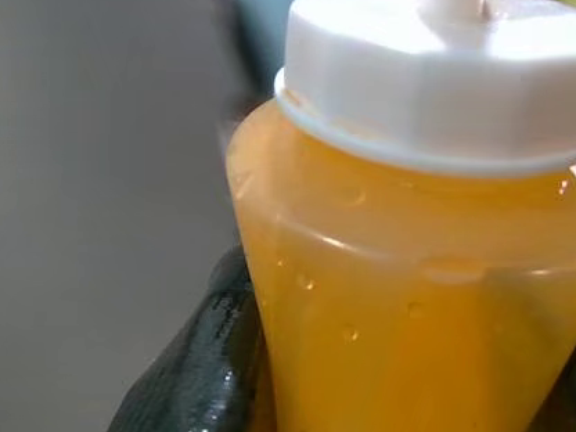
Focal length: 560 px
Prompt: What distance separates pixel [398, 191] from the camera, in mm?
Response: 56

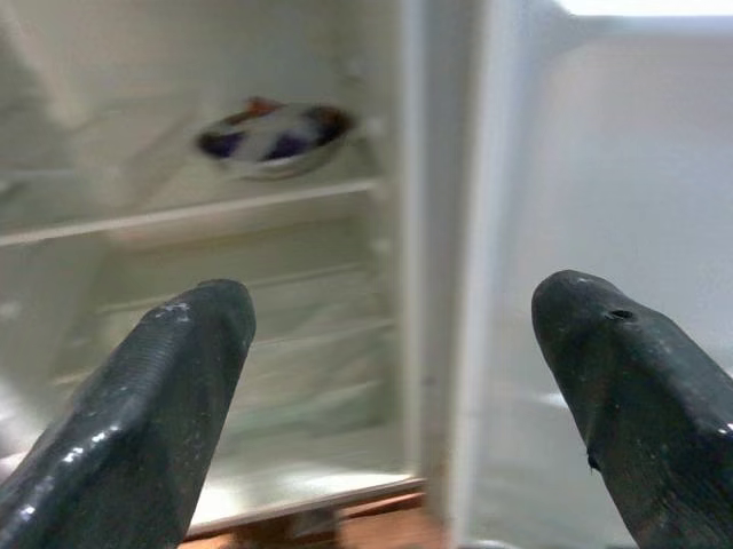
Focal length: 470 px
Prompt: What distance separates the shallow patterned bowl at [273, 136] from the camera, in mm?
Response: 477

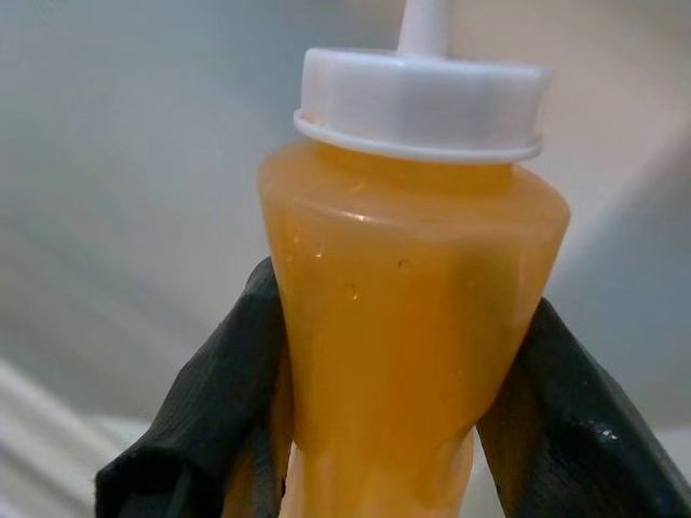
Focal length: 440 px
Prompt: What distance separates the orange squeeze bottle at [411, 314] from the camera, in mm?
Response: 57

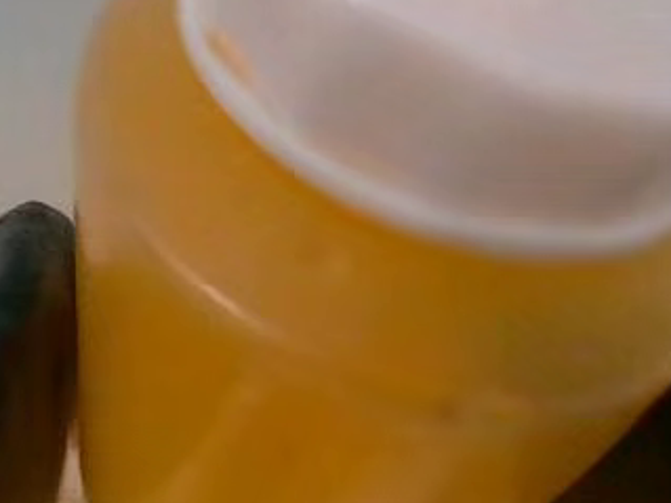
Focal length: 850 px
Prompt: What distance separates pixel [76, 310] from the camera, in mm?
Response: 69

